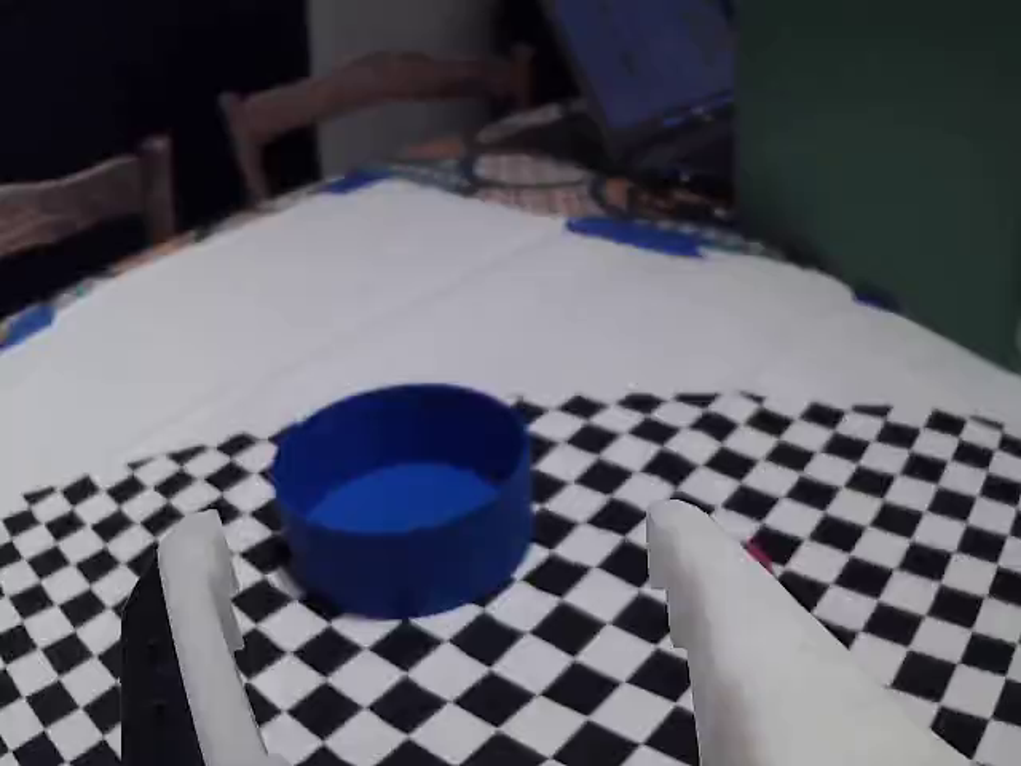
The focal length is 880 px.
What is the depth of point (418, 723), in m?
0.257
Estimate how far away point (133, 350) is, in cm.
50.1
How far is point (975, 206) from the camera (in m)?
0.427
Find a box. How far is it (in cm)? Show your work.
Pixel: (404, 509)
Edge pixels: (277, 512), (530, 491)
Span in the image = sqrt((530 - 277)^2 + (512 - 491)^2) = 254 px
Actual span ≈ 9.4 cm
Distance from the camera = focal length * actual span / span in the image = 880 * 9.4 / 254 = 32.6 cm
